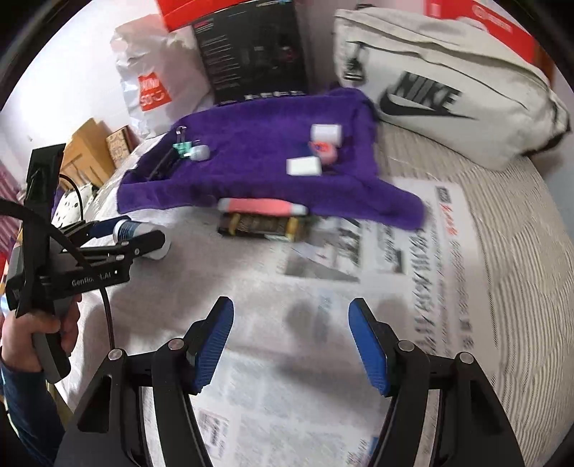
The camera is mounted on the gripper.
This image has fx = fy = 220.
measured depth of the Nike bag at (448, 90) = 172 mm
measured depth of the newspaper at (323, 413) = 110 mm
measured depth of the spot at (451, 102) = 181 mm
measured depth of the spot at (200, 222) = 224 mm
